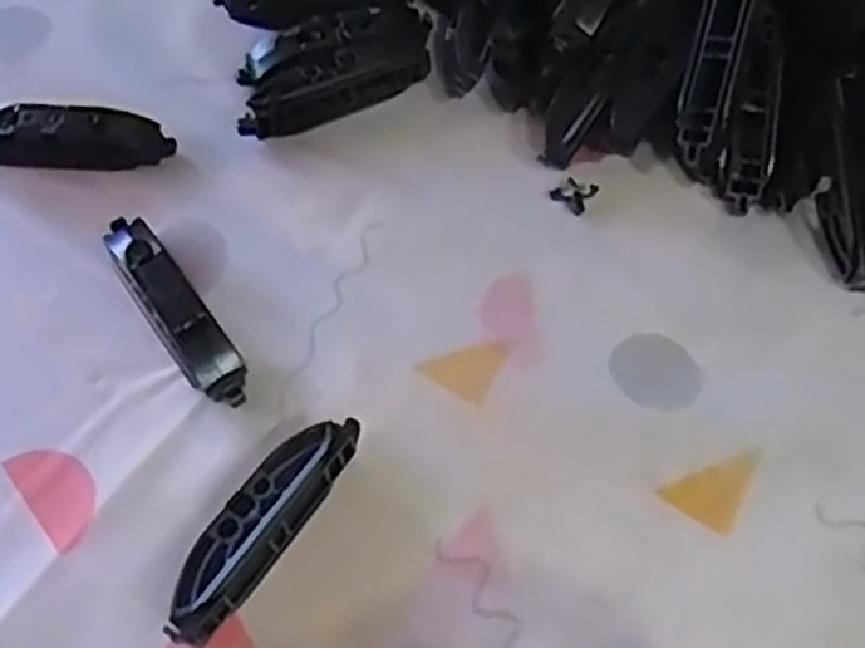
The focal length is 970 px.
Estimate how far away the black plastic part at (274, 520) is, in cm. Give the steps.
Edge pixels: (354, 419), (173, 644)
Actual span ≈ 8.9 cm
Span in the image = √((354 − 173)² + (644 − 419)²) = 289 px
Distance from the camera = focal length × actual span / span in the image = 970 × 8.9 / 289 = 29.9 cm
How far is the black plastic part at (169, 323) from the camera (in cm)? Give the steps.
Edge pixels: (112, 221), (239, 405)
Actual span ≈ 7.8 cm
Span in the image = √((239 − 112)² + (405 − 221)²) = 224 px
Distance from the camera = focal length × actual span / span in the image = 970 × 7.8 / 224 = 33.8 cm
